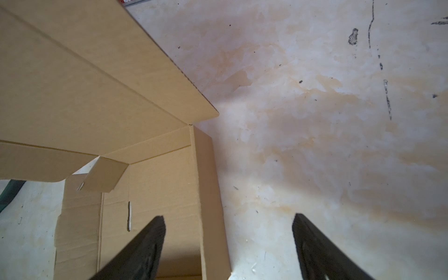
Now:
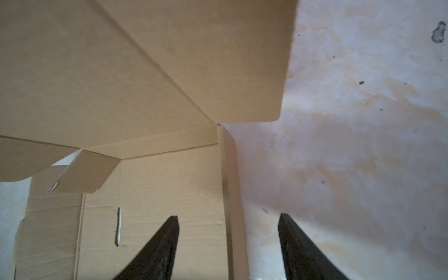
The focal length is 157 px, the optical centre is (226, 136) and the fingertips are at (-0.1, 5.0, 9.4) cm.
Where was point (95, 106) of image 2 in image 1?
[104, 120]
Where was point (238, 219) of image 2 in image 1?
[214, 199]
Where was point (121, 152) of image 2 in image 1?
[128, 157]
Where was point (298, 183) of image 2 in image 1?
[258, 164]
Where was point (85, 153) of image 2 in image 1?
[102, 159]
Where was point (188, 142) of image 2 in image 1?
[175, 143]
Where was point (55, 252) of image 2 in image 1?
[83, 239]
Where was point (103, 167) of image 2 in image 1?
[116, 171]
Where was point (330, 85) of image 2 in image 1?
[278, 87]
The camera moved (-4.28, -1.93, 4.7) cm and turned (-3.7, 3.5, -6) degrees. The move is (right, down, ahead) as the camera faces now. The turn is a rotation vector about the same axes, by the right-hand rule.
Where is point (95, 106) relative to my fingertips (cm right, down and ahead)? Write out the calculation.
In image 1: (104, 120)
Lens distortion: small, but non-square pixels can throw off triangulation
Depth: about 7.5 cm
Right of the camera = (x - centre x) * depth / focal length = (95 - 226) * 7.5 / 157 = -6.3 cm
Down from the camera = (y - centre y) * depth / focal length = (106 - 136) * 7.5 / 157 = -1.4 cm
Offset = (right, down, depth) - fingertips = (-6.3, -1.4, 7.5) - (-0.1, 5.0, 9.4) = (-6.2, -6.4, -1.9) cm
Between the fingers? no
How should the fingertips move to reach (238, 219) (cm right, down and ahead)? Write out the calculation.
In image 1: (214, 199)
Lens distortion: small
Corrected for the turn = (214, 199) rotated by (3.7, -3.5, 6) degrees = (199, 186)
Parallax in x = 199 - 238 = -39 px
Pixels from centre = 199 - 226 = -27 px
Depth = (focal length * move right - pixels from centre * move ahead) / parallax = (157 * (-4.28) - (-27) * 4.7) / (-39) = (-671.96 - (-126.9)) / (-39) = -545.06 / (-39) = 14.0 cm
Right of the camera: about 1.1 cm
Down from the camera: about 6.9 cm
Offset = (right, down, depth) - fingertips = (1.1, 6.9, 14.0) - (-0.1, 5.0, 9.4) = (1.2, 1.9, 4.6) cm
Between the fingers? no
